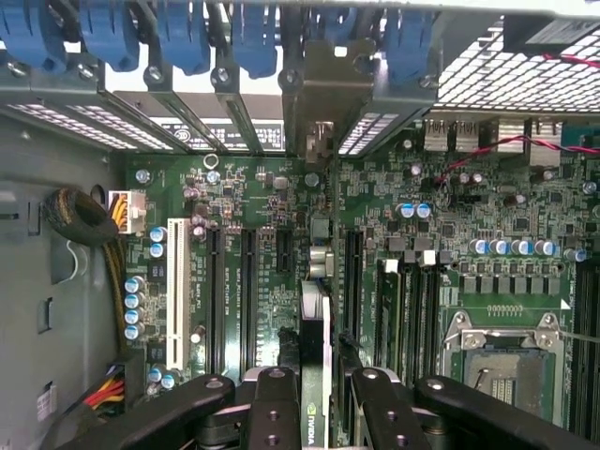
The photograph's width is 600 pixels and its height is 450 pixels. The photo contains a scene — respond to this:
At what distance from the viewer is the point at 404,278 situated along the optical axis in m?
0.221

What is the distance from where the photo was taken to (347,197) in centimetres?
22.2

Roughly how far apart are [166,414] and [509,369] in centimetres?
21.7

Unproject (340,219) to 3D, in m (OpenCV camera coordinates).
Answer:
(0.025, -0.006, 0.222)

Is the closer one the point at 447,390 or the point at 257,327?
the point at 447,390

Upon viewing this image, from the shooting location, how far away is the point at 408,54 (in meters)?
0.099

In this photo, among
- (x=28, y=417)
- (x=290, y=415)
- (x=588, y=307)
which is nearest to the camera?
(x=290, y=415)

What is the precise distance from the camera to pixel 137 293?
0.215m

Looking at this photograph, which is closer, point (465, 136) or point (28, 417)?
point (28, 417)

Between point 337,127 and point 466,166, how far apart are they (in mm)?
107

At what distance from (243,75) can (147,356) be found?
17.8 centimetres

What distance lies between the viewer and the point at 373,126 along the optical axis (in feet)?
0.473

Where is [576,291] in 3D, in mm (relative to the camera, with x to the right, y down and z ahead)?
(172, 38, 226)

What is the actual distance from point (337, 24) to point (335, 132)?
63 mm

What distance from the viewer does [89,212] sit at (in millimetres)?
173

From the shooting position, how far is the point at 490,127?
0.199 meters

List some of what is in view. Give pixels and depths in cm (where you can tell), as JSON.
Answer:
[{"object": "motherboard", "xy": [253, 216], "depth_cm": 22.0}, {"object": "gpu", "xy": [314, 369]}]

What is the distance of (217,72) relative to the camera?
0.109 m
